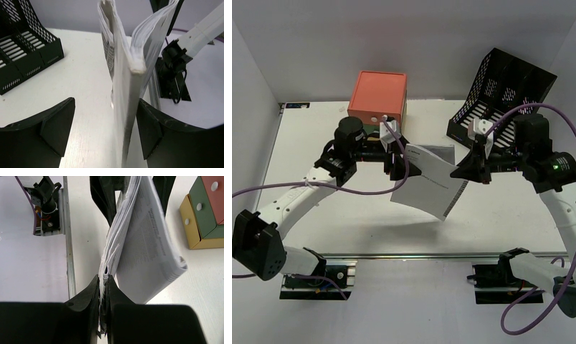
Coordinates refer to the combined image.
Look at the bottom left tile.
Point (160, 189) or the metal rail at (68, 246): which one is farther away from the camera?
=> metal rail at (68, 246)
Tell me: the sheets at (147, 246) or point (85, 217), which is nearer the camera?
=> sheets at (147, 246)
Hey, which is nearer the camera, point (142, 221) or point (213, 297)?
=> point (142, 221)
Point (86, 271): more than 100 centimetres from the lens or not? Return a boolean.
=> false
Estimate the distance that separates the metal rail at (68, 246) and point (16, 210). [centimetres] Just the number.
=> 30.4
Quick one: depth of point (191, 228) (centimetres)? Just the number.
=> 47.7
Guess how far point (16, 210) is from the lens. [centimetres] Just the number.
=> 59.6
Point (142, 221) to the sheets at (147, 246), how far (centimetres)? Just the number.
=> 2.7
